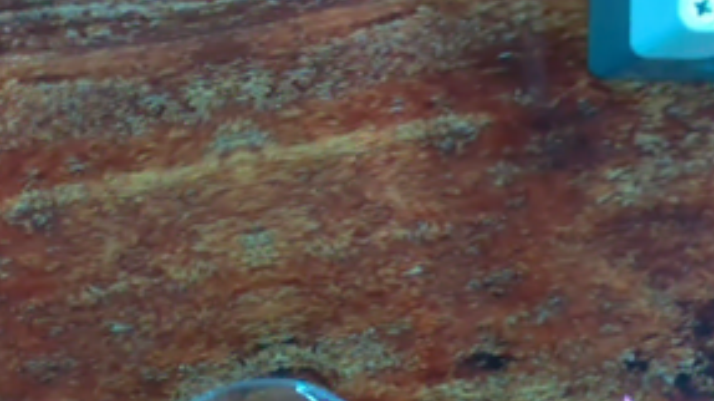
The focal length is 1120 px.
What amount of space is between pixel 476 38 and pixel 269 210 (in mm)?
101

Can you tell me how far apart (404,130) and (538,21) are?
65mm

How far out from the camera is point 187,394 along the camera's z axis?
403mm

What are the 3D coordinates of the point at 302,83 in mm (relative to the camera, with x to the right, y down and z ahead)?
(-20, -43, 419)

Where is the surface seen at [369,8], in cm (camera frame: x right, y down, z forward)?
(0.4, -7.1, 42.4)

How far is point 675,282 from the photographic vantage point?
1.420 feet

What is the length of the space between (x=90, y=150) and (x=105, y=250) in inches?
1.45

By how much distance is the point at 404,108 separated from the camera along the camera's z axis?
0.423 metres

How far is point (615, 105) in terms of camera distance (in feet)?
1.426

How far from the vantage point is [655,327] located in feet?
1.413

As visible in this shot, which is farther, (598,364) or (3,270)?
(598,364)

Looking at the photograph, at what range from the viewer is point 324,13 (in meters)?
0.421

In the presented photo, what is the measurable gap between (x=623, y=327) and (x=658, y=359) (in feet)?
0.058

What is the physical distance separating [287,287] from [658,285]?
138 mm

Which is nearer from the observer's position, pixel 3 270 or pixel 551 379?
pixel 3 270

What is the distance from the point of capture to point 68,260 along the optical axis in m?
0.401

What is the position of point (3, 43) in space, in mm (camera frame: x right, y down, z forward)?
(-128, -57, 402)

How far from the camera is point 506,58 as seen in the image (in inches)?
16.92

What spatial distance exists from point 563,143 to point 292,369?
132 millimetres

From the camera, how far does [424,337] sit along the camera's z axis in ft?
1.371
